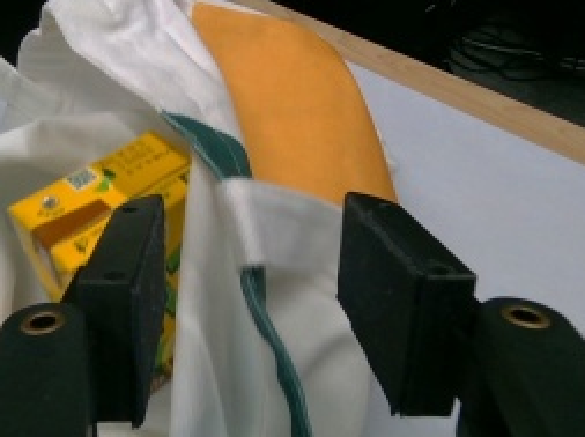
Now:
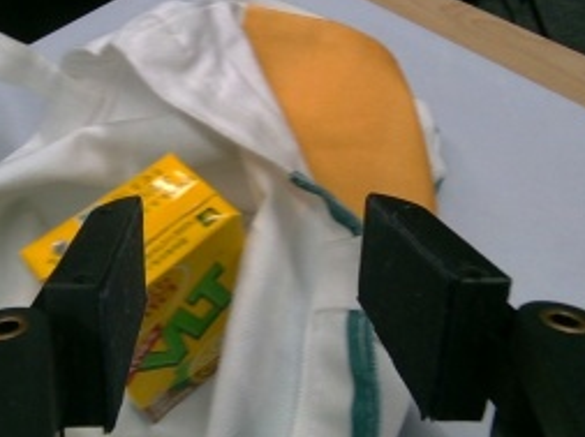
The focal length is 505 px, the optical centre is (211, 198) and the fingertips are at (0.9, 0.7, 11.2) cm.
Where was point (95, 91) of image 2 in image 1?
[54, 94]
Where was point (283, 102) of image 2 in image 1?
[231, 86]
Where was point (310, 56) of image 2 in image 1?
[257, 48]
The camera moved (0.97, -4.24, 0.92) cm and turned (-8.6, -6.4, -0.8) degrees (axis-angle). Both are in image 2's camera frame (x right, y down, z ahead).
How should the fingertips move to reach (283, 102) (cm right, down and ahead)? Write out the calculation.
In image 1: (231, 86)
Lens distortion: small
Without the rotation = (231, 86) rotated by (8.6, 6.4, 0.8) degrees = (293, 2)
Disparity in y = 2 - 102 = -100 px
Pixels from centre = 2 - 198 = -196 px
Depth = (focal length * move down - pixels from centre * move ahead) / disparity = (505 * (-4.24) - (-196) * 0.92) / (-100) = (-2141.2 - (-180.32)) / (-100) = -1960.88 / (-100) = 19.6 cm
Right of the camera = (x - centre x) * depth / focal length = (283 - 211) * 19.6 / 505 = 2.8 cm
Down from the camera = (y - centre y) * depth / focal length = (102 - 198) * 19.6 / 505 = -3.7 cm
From the fingertips = (right, down, depth) - fingertips = (2.8, -3.7, 19.6) - (0.9, 0.7, 11.2) = (1.9, -4.4, 8.4) cm
If I closed now, would that point be between the fingertips? no
